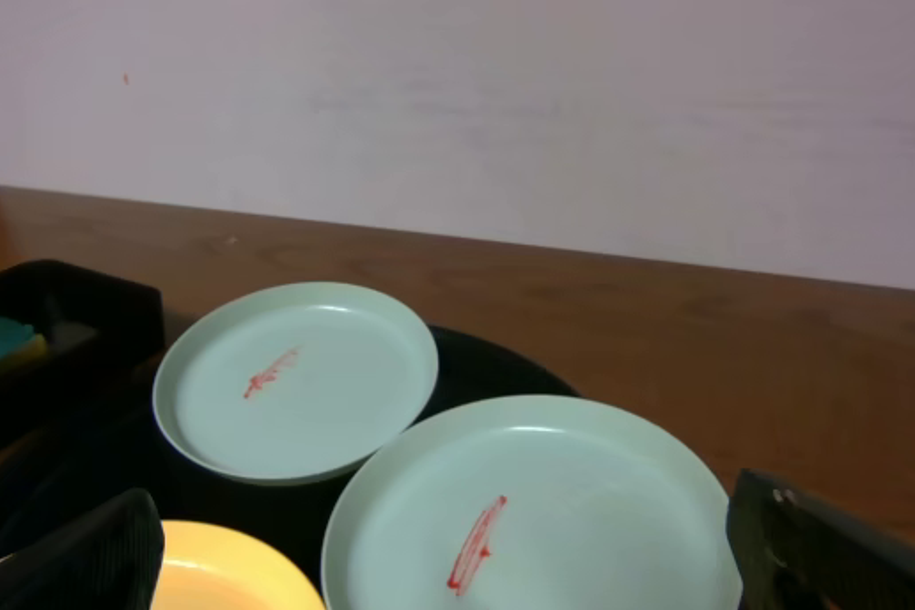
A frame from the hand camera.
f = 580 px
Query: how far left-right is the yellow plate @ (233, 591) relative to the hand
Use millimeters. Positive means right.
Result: -91
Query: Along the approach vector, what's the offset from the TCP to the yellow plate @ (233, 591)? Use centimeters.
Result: 11.6
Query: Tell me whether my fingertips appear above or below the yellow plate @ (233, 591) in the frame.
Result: above
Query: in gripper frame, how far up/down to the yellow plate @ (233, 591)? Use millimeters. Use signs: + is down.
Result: 155
